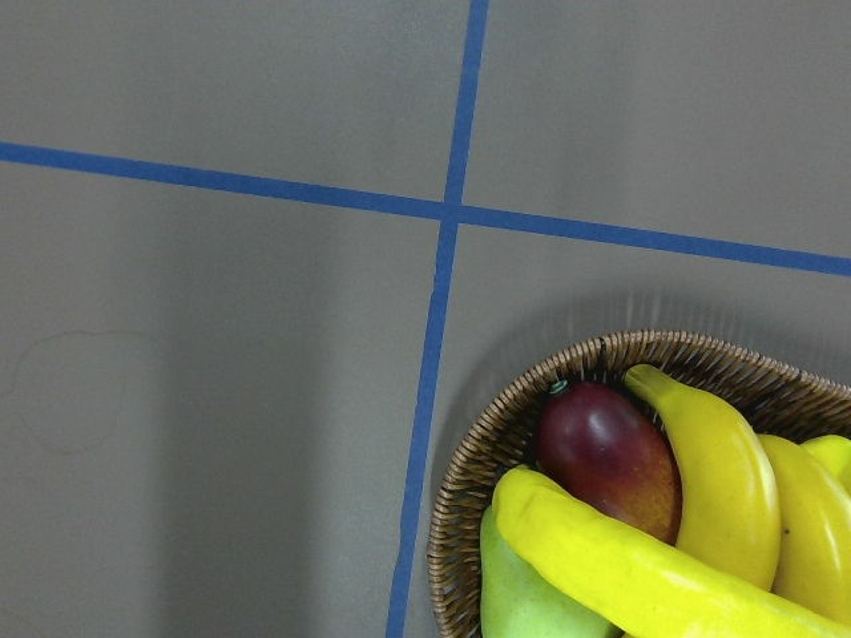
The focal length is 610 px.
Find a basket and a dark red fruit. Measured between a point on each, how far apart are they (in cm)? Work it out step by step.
Basket: pixel (460, 491), depth ≈ 31.8 cm
Dark red fruit: pixel (604, 452), depth ≈ 29.1 cm
Difference in the image plane ≈ 7.1 cm
Depth difference = 31.8 - 29.1 = 2.7 cm
Straight-line distance = √(difference in the image plane² + depth difference²) = √(7.1² + 2.7²) = 7.6 cm
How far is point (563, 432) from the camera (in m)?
0.298
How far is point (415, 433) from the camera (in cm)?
35.0
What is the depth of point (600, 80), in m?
0.342
